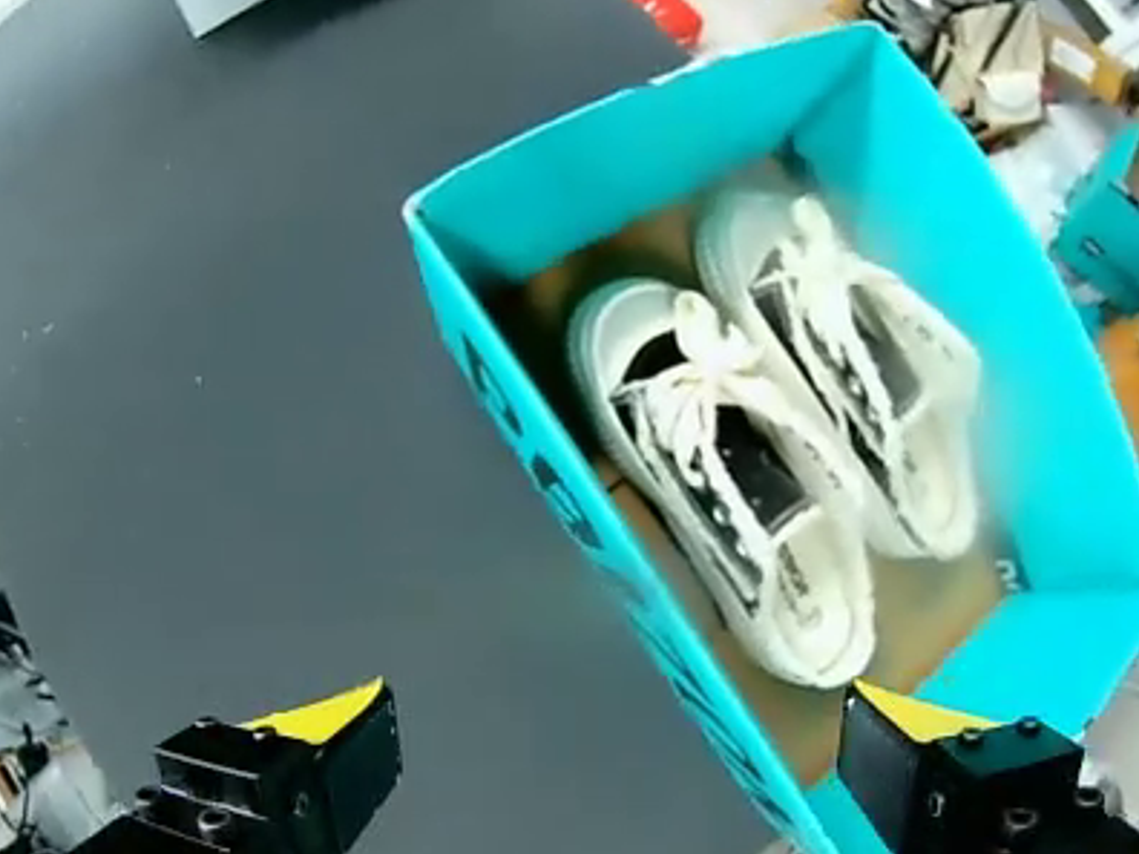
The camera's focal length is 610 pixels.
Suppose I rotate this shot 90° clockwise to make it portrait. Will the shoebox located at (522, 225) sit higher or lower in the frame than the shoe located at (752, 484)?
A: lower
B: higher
B: higher

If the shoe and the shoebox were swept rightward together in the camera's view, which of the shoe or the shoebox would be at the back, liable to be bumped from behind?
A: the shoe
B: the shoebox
B: the shoebox

